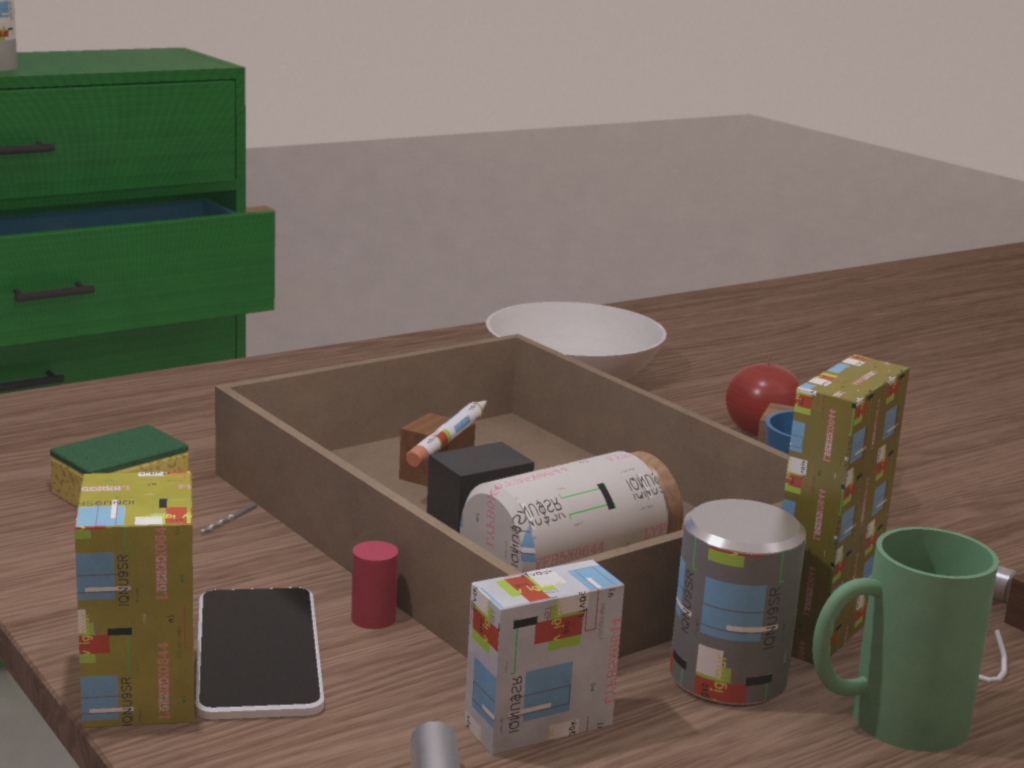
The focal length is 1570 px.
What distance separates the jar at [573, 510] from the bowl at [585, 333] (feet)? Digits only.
1.8
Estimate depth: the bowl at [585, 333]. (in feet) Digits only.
5.2
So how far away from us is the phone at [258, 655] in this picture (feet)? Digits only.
3.2
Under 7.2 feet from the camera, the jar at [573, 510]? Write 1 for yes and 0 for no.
1
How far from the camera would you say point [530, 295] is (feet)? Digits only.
13.9
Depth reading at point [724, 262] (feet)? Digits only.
15.4
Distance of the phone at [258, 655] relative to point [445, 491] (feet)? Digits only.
0.8
